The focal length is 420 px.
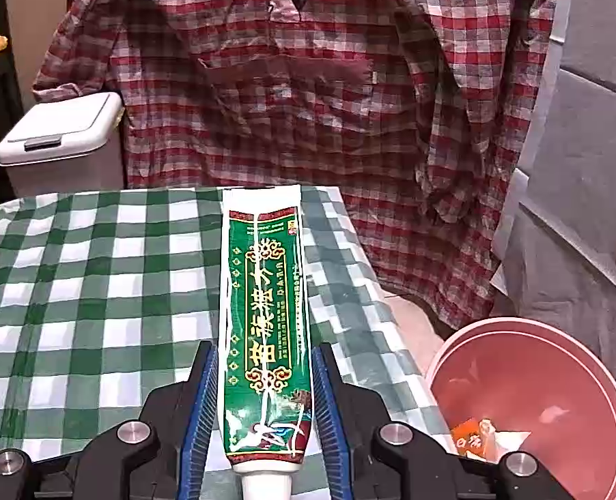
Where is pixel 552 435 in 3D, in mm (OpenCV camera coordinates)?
(311, 228, 423)

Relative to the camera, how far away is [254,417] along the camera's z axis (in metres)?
0.111

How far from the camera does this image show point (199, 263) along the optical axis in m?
0.399

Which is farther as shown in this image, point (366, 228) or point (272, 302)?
point (366, 228)

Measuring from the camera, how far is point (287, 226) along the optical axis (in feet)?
0.477

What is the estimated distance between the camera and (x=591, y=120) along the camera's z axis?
38.5cm

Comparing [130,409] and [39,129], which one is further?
[39,129]

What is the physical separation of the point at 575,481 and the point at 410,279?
1.665 feet

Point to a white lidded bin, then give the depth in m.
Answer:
[62,145], 0.531 m

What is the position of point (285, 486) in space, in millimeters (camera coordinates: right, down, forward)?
(-5, 67, 106)

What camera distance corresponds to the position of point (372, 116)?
2.101 feet

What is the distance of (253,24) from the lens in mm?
636

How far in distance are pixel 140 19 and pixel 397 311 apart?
2.403ft

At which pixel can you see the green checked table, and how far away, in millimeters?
[62, 297], 341 millimeters

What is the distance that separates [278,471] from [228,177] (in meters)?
0.767

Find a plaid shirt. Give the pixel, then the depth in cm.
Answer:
[307, 43], 62.1 cm

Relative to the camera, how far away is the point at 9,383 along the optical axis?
0.261 meters

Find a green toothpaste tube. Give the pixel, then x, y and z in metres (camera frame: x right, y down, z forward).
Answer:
(265, 322), at (-0.013, 0.022, 0.127)

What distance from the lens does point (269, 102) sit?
70.1cm

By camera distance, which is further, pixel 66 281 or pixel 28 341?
pixel 66 281

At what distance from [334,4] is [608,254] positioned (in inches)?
20.40
